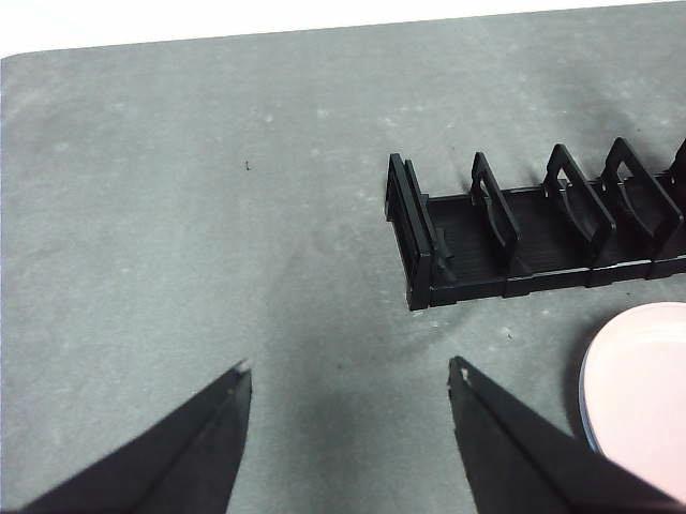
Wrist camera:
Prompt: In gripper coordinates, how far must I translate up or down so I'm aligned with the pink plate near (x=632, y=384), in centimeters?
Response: 15.3 cm down

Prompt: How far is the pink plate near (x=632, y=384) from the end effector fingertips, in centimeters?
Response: roughly 34.1 cm

